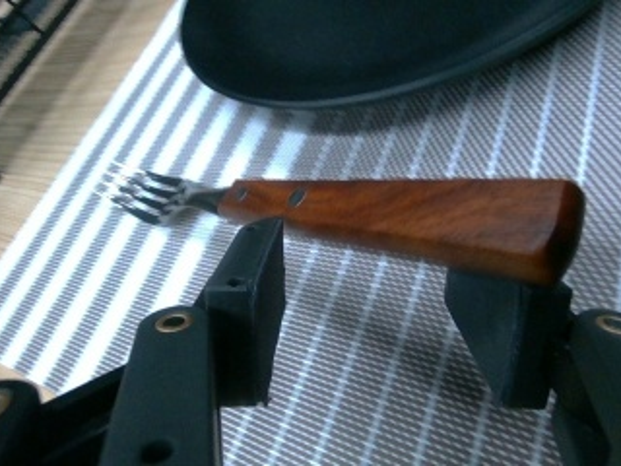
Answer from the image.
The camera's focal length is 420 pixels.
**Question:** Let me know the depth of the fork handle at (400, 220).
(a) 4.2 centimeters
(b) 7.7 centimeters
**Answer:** b

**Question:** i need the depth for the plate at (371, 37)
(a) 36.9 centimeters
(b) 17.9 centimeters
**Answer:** b

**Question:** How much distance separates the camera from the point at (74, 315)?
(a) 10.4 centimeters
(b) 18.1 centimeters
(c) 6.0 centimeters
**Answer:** b

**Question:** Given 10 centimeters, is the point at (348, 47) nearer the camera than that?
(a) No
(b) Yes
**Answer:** a

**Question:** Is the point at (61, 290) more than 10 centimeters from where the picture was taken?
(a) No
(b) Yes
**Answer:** b

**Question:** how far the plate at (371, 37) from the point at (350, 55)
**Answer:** 1.2 centimeters

